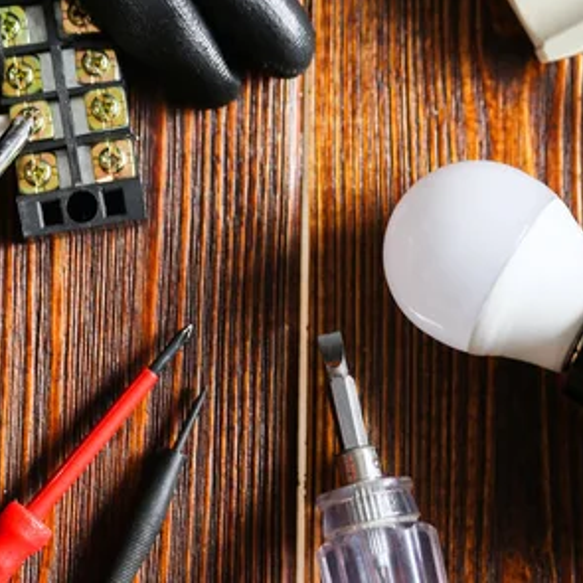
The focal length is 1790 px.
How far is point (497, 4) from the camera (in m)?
0.444
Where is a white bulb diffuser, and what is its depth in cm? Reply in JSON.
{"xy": [495, 263], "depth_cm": 39.1}
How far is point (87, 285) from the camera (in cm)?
43.7
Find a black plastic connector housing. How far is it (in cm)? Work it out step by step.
Position in the image: (70, 121)
Edges: (44, 2), (91, 228)
Apparent span = sqrt((91 - 44)^2 + (228 - 2)^2) = 231 px
Actual span ≈ 5.5 cm
Distance = focal length * actual span / apparent span = 1790 * 5.5 / 231 = 42.6 cm
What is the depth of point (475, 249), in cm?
39.2
